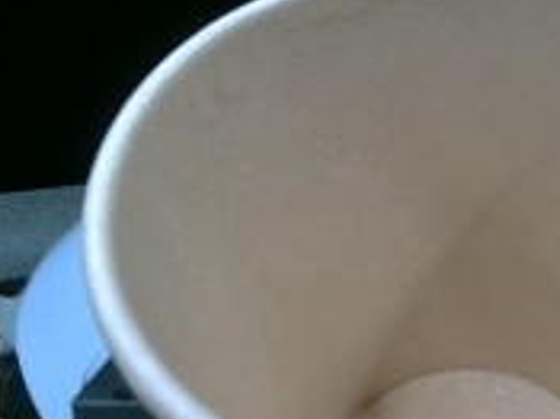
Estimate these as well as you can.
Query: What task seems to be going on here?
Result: The gripper seems to be approaching or handling a paper cup.
Query: Looking at this photo, what's the depth of pixel column 395, row 148? Tell me briefly.
Result: About 10.6 centimeters from the camera.
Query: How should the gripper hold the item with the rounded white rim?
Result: Gently, so its thin wall isn't crushed
Query: What is the depth value of pixel column 212, row 174? Tell me briefly.
Result: Roughly 8.6 centimeters.
Query: Check whether pixel column 446, row 81 lies at a greater depth than the empty cup at column 497, row 279. Answer yes or no.
Result: No
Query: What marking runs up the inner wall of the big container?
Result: A faint diagonal seam line
Query: Distance, pixel column 251, row 65 to the empty cup at column 497, row 279? Tell me briefly.
Result: Estimated: 7.4 centimeters.
